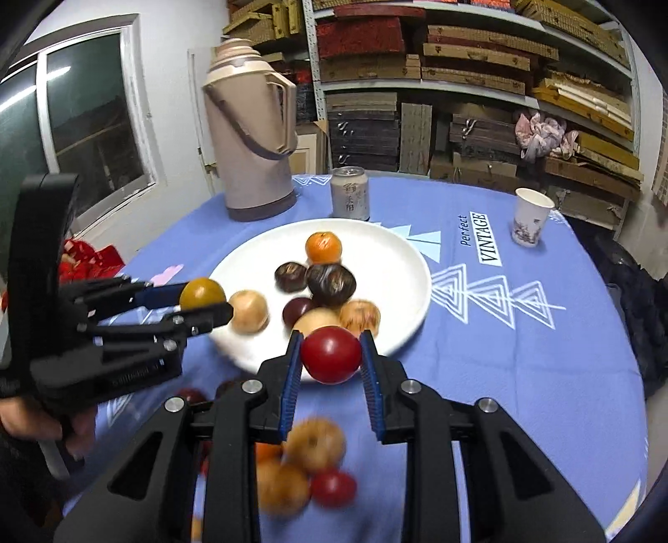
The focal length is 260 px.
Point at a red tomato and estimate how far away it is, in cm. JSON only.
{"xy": [330, 351], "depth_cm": 10.3}
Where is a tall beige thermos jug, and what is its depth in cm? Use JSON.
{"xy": [254, 134], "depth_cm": 39.7}
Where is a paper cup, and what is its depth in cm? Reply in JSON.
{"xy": [534, 206], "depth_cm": 28.9}
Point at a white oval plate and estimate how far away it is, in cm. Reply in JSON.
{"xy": [393, 276], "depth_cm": 30.1}
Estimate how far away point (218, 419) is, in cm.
6.0
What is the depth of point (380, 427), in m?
0.067
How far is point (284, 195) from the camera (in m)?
0.502
